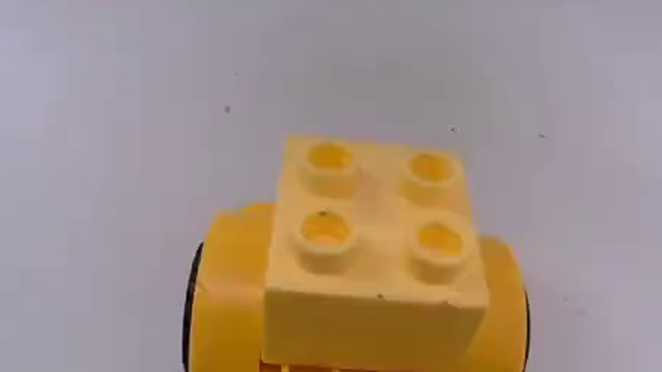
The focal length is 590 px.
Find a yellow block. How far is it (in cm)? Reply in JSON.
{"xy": [374, 287], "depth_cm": 8.4}
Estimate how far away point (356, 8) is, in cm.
21.7
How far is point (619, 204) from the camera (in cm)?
16.9
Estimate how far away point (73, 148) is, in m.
0.153
